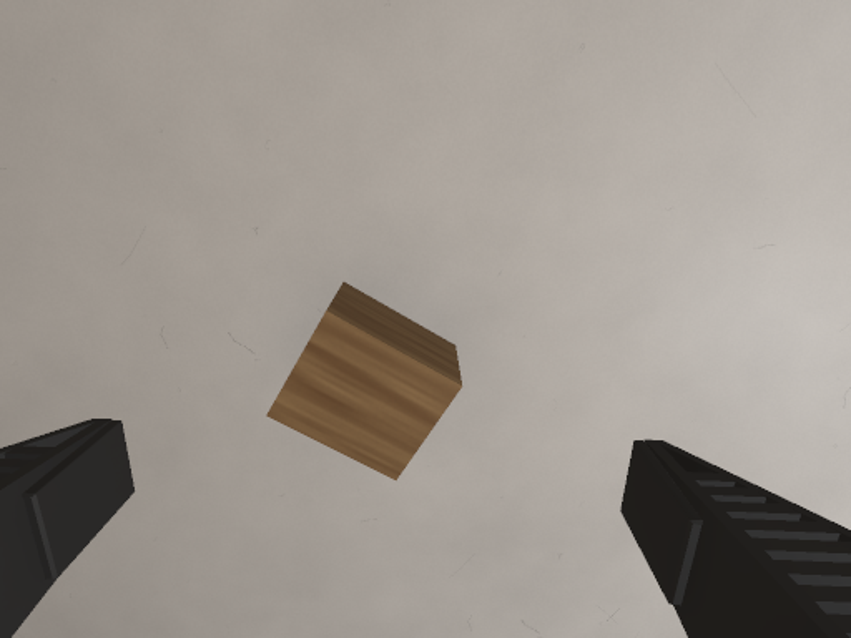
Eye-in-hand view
fingertip offset to the block at (369, 382) (meters; count right and up and forward as positive) = [-0.005, 0.005, 0.029]
fingertip offset to the point at (625, 113) (meters; count right and up and forward as positive) = [0.065, 0.074, 0.060]
fingertip offset to the point at (437, 590) (meters; use signs: + is right and up and forward) = [0.014, -0.100, 0.060]
fingertip plane to the point at (409, 452) (meters) = 0.030
the point at (409, 452) lateral displacement from the jaws (meters; positive means right) = 0.005
